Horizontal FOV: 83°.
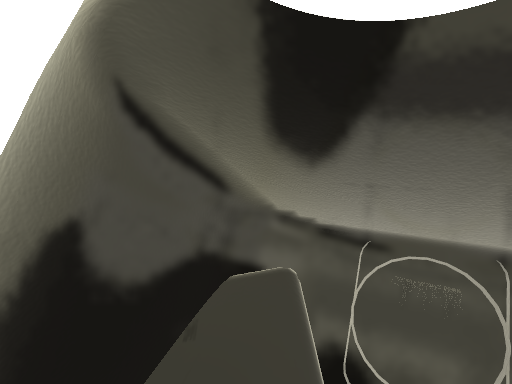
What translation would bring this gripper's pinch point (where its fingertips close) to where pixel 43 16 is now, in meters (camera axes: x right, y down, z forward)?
(-0.116, -0.110, 0.004)

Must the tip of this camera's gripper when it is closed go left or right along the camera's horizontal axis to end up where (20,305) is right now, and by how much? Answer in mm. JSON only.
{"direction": "left", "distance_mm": 17}

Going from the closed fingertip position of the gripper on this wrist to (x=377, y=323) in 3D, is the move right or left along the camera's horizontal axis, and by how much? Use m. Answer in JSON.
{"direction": "right", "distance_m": 0.027}

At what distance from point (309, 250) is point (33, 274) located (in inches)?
1.98

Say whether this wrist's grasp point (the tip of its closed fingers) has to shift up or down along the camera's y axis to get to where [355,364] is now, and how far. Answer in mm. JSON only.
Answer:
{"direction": "down", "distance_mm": 21}

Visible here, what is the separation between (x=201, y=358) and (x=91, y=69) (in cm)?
3.9

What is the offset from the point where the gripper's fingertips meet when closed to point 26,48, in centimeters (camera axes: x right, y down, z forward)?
(-13.8, -10.0, 2.0)

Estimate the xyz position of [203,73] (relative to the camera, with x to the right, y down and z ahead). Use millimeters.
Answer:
(-4, -10, 25)

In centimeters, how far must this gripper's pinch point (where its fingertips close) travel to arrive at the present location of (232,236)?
10.2

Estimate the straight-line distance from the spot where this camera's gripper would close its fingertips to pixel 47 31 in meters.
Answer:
0.16

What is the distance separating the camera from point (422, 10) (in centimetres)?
19.7

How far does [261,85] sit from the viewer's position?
24 millimetres

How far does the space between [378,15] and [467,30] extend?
0.22m

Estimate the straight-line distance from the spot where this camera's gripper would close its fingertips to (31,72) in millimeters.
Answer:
178

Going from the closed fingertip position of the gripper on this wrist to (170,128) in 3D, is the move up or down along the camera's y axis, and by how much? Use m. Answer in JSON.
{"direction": "up", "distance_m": 0.019}

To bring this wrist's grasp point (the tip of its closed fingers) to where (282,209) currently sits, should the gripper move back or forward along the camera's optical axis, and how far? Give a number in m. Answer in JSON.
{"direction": "back", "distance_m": 0.098}

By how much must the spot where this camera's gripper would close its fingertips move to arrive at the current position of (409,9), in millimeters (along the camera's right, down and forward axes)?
(106, -134, 37)

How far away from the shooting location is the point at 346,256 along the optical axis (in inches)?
2.47

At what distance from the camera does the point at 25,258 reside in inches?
0.92

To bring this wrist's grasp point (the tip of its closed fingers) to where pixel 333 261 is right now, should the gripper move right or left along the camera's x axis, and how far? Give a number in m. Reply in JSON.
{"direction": "right", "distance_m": 0.020}
